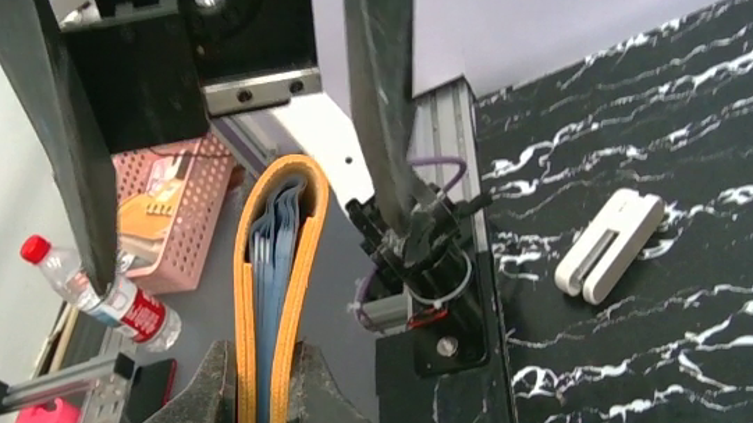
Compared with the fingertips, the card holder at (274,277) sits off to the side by 2 mm right.
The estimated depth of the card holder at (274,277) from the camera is 123 mm.
